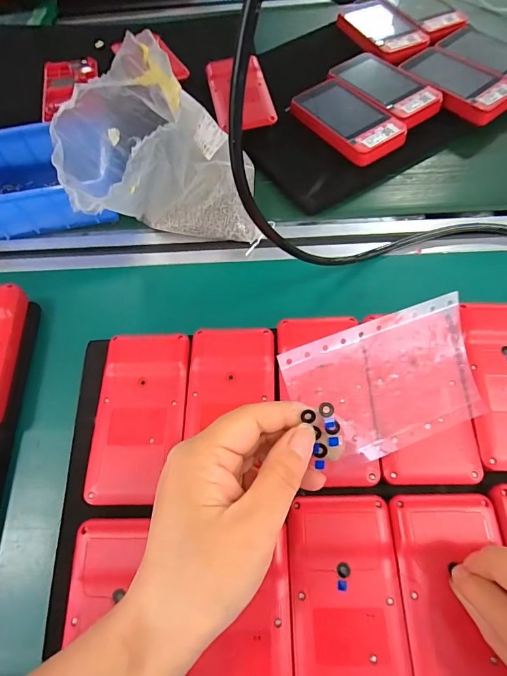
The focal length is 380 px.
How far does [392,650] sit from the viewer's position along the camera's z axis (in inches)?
7.97

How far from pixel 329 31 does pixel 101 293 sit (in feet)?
1.438

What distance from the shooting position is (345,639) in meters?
0.206

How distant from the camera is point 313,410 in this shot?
19.3 cm

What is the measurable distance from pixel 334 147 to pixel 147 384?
297 millimetres

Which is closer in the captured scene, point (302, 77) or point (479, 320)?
point (479, 320)

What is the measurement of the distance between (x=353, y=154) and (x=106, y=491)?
36.3 cm

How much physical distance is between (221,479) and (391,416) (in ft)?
0.312

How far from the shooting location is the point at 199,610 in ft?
0.506

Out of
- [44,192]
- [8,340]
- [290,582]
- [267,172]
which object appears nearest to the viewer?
[290,582]

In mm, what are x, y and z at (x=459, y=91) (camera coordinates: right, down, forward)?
(218, -260, 400)

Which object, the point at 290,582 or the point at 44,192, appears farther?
the point at 44,192

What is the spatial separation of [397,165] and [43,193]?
34.7 centimetres

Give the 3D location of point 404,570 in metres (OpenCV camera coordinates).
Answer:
(0.087, 0.134, 0.218)

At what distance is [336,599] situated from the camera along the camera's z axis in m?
0.213

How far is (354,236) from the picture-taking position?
355mm

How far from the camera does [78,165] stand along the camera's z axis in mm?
312

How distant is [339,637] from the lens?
20.6cm

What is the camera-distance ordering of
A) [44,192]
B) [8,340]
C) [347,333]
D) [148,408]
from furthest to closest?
[44,192] → [8,340] → [148,408] → [347,333]

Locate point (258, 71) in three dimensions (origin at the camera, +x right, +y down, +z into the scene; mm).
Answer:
(6, -307, 437)

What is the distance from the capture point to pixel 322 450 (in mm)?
197

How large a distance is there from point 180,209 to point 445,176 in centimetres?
27.4
